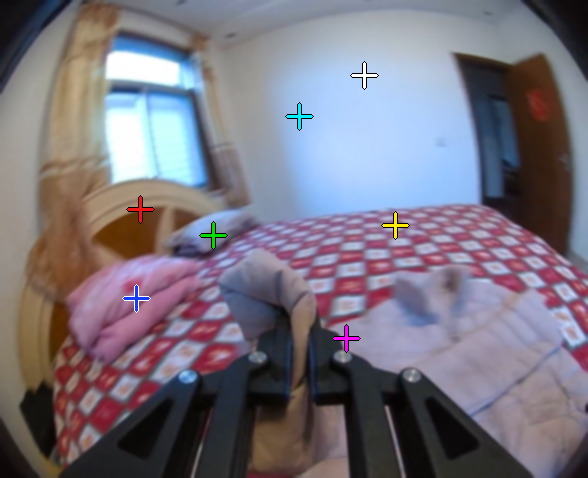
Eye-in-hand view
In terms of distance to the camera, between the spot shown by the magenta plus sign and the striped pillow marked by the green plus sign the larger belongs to the striped pillow marked by the green plus sign.
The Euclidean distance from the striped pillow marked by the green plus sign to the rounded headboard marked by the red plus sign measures 0.5 m.
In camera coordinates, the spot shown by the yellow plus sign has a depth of 1.0 m.
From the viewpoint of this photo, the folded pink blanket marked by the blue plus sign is 0.6 m away.
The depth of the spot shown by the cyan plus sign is 1.9 m.
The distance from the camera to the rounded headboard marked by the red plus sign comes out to 1.0 m.
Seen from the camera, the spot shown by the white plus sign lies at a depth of 1.6 m.
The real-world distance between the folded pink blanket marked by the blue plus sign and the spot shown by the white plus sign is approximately 2.4 m.
